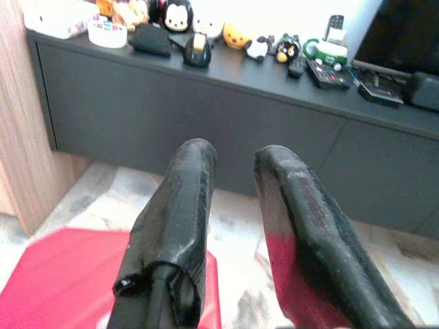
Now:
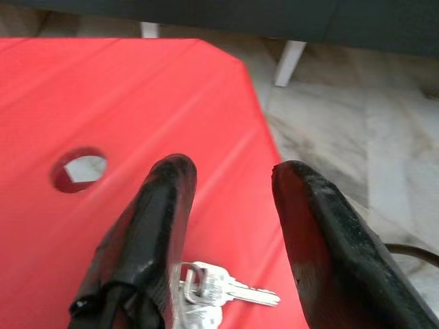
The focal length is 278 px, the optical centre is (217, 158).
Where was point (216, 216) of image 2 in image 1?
out of view
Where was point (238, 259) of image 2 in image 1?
out of view
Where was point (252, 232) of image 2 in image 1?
out of view
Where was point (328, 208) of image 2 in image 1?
on the gripper
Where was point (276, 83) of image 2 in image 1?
hidden
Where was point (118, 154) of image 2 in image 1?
hidden
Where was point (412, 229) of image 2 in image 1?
out of view
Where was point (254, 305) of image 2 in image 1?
out of view
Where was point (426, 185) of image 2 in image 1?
out of view
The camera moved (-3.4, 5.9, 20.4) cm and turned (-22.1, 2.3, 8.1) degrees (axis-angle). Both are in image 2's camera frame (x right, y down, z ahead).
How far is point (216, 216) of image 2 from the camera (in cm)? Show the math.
In image 1: out of view, so can't triangulate
Depth ≈ 16.2 cm
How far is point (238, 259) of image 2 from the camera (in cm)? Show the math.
In image 1: out of view, so can't triangulate
Depth ≈ 14.9 cm
